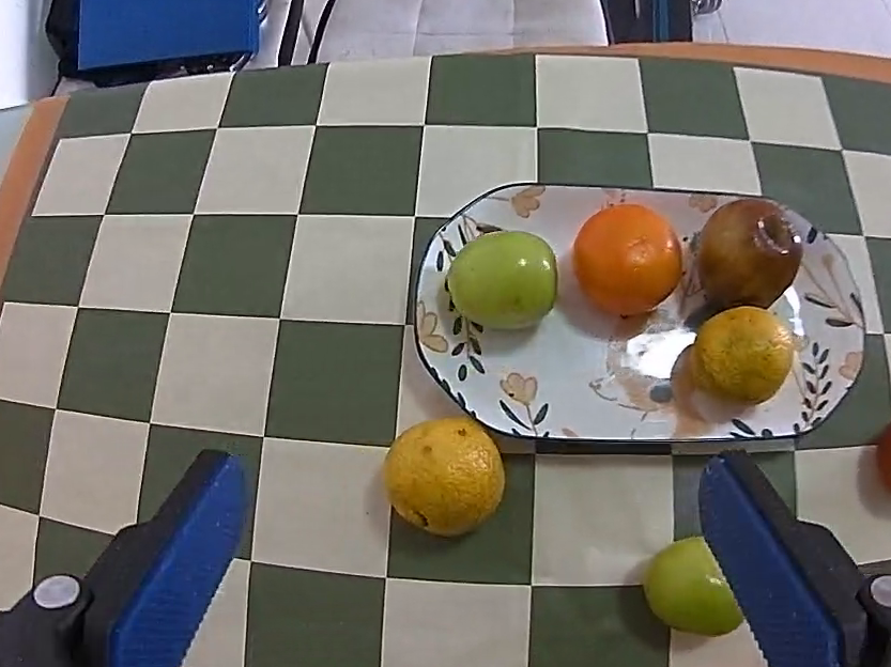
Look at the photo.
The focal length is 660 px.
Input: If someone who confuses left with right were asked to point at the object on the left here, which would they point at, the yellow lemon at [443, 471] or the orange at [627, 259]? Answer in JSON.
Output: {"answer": "the orange"}
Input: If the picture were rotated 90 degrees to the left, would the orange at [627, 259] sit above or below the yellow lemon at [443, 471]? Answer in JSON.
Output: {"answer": "above"}
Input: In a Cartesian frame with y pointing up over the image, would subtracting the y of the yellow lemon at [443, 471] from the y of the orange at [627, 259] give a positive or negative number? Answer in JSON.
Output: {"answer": "positive"}
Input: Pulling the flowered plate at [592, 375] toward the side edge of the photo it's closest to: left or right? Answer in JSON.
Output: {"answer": "right"}
